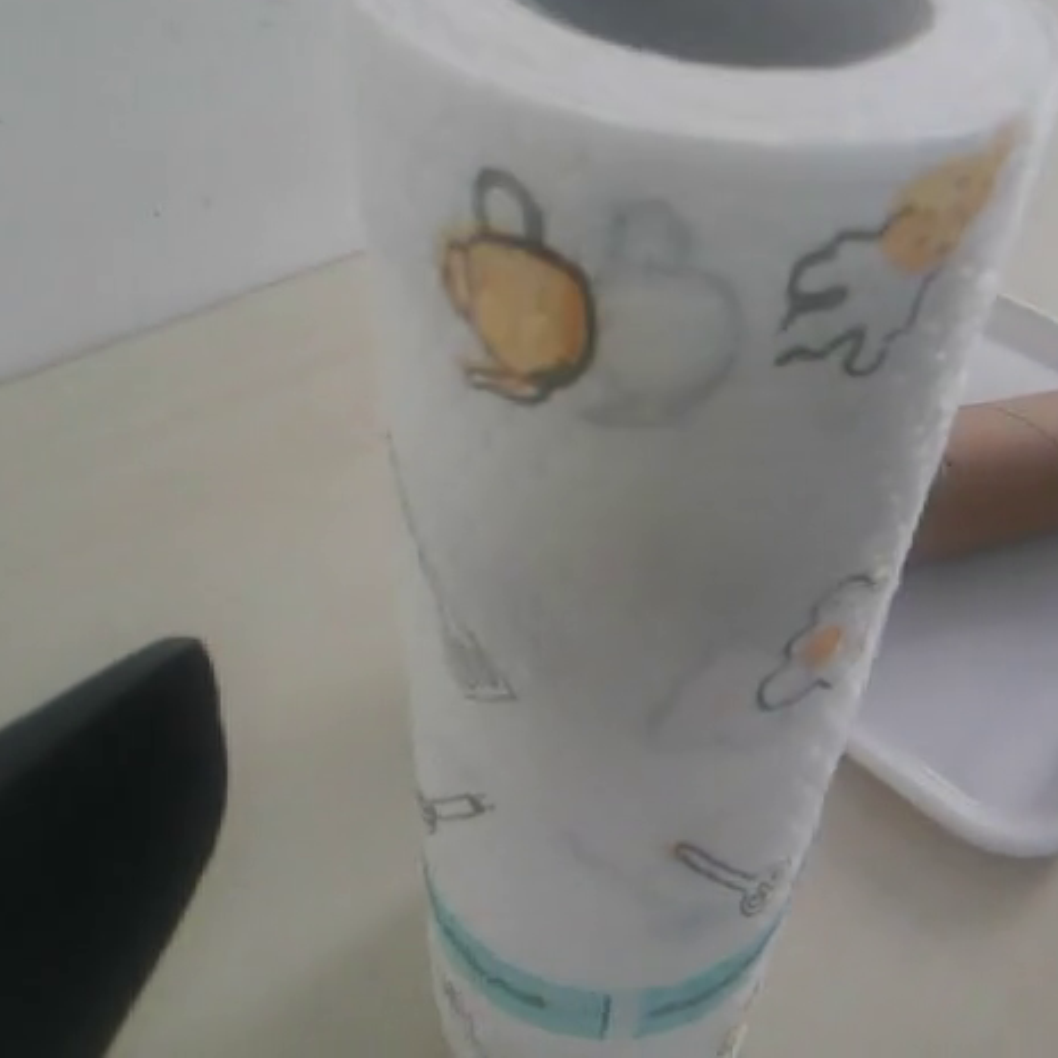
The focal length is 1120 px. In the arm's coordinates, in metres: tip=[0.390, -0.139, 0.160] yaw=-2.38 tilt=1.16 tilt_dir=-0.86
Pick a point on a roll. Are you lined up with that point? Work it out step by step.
Roll: pixel (681, 490)
Going straight down, the gripper lands: below the image
Gap right in the image ~ -0.003 m
Gap up in the image ~ 0.020 m
Image right, in the arm's axes = (cos(yaw), sin(yaw)) = (cos(-2.38), sin(-2.38)) = (-0.724, -0.690)
Image up, in the arm's axes = (-sin(yaw), cos(yaw)) = (0.690, -0.724)
Move = gap right * image right + gap up * image up = -0.003 * (-0.724, -0.690) + 0.020 * (0.690, -0.724) = (0.016, -0.012) m
Goal = tip + move = (0.390, -0.139) + (0.016, -0.012) = (0.406, -0.151) m
Length of the move = sqrt(0.016**2 + (-0.012)**2) = 0.02000 m
Lined up (within 0.02 m)? 0.02000 >= 0.02, so no
